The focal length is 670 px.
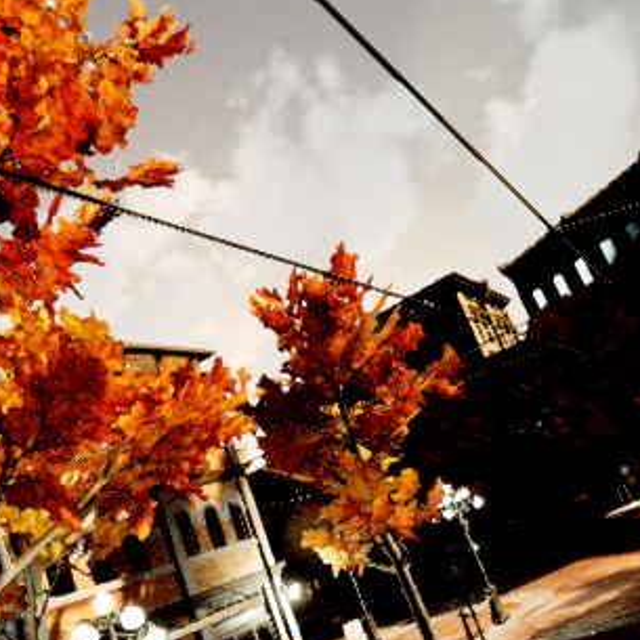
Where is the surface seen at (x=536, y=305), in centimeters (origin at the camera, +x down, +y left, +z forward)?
(-64, -1219, 3711)

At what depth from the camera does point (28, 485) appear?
21.5 ft

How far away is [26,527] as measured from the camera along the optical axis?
749cm

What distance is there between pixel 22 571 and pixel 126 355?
1009 centimetres

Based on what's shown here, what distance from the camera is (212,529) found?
55.3 ft

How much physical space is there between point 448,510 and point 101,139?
38.5 ft

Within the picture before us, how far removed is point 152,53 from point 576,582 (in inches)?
667

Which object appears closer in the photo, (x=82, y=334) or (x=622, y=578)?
(x=82, y=334)

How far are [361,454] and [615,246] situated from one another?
71.2 ft

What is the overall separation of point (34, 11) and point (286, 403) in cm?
902

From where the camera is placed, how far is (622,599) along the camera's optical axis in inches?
555

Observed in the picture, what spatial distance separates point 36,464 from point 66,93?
11.3 feet

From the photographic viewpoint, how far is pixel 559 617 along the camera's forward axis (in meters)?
14.7

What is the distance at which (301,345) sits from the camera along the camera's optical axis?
53.7 ft

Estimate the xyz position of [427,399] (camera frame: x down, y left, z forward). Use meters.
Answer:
(4.17, -5.49, 33.27)

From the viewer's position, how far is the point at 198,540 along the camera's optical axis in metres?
16.0

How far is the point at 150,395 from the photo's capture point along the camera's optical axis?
811 centimetres

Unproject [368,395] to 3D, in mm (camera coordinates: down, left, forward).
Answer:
(1974, -1263, 16653)

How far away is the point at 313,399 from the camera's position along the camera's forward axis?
642 inches
